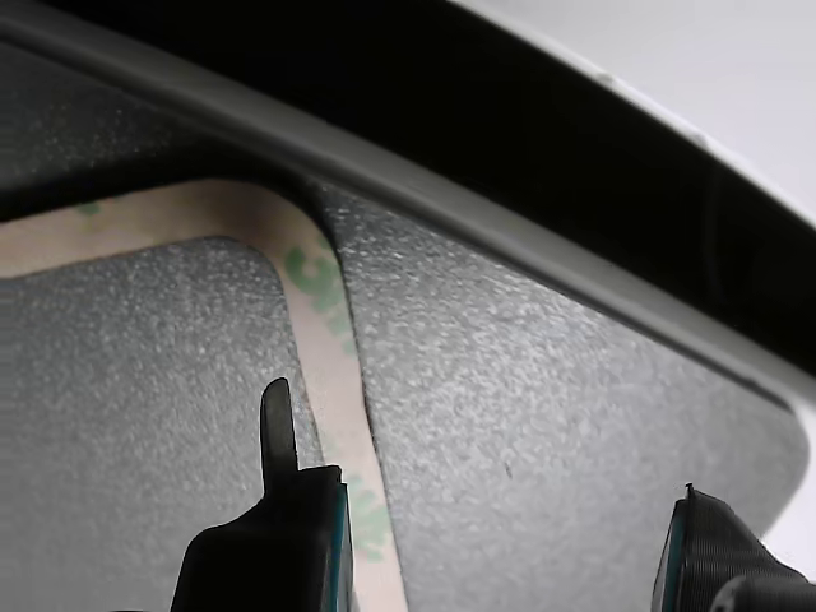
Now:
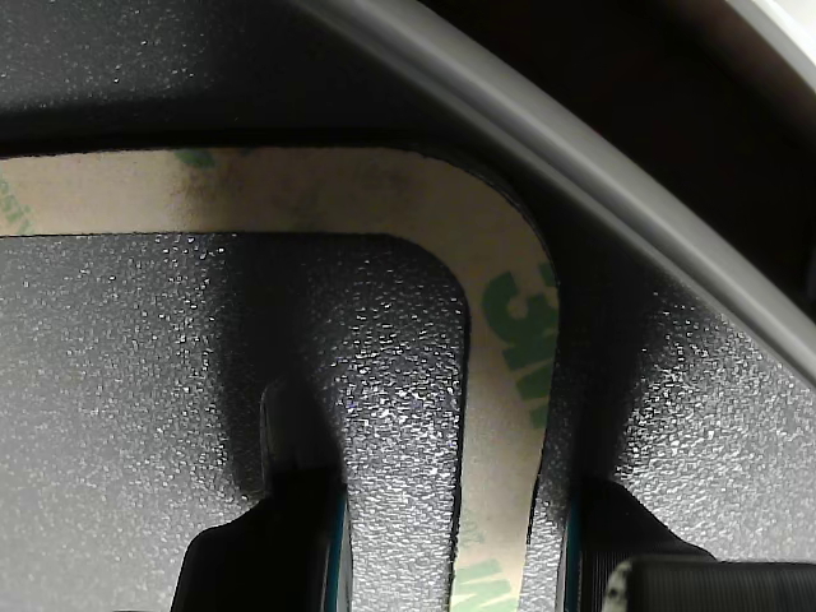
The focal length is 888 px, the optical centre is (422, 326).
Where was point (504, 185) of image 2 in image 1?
[281, 187]
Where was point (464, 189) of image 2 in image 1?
[253, 195]
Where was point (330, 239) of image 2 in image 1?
[181, 247]
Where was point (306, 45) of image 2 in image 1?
[142, 124]
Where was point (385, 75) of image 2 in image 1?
[193, 133]
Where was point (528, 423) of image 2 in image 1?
[343, 354]
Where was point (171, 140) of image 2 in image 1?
[73, 202]
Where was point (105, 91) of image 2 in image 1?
[28, 178]
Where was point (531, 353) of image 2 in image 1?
[328, 300]
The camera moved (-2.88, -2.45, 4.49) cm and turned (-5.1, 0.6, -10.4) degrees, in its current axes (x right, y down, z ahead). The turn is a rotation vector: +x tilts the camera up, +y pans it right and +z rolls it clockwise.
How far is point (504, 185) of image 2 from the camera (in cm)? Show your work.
Match in image 1: (281, 187)
Lens distortion: small
Without the rotation = (281, 187) rotated by (5.1, -0.6, 10.4) degrees = (304, 80)
Disparity in x = 304 - 504 = -200 px
Pixels from centre = 304 - 422 = -118 px
Depth = (focal length * move right - pixels from centre * move ahead) / disparity = (888 * (-2.88) - (-118) * 4.49) / (-200) = (-2557.44 - (-529.82)) / (-200) = -2027.62 / (-200) = 10.1 cm
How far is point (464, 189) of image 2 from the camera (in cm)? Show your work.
Match in image 1: (253, 195)
Lens distortion: small
Without the rotation = (253, 195) rotated by (5.1, -0.6, 10.4) degrees = (274, 83)
Disparity in x = 274 - 464 = -190 px
Pixels from centre = 274 - 422 = -148 px
Depth = (focal length * move right - pixels from centre * move ahead) / disparity = (888 * (-2.88) - (-148) * 4.49) / (-190) = (-2557.44 - (-664.52)) / (-190) = -1892.92 / (-190) = 10.0 cm
